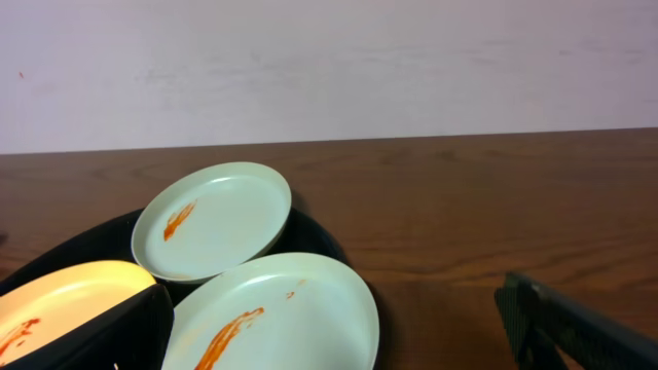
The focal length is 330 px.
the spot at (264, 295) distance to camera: 295 millimeters
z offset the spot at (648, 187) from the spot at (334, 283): 110 millimeters
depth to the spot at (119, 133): 651 millimeters
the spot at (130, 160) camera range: 629 millimeters
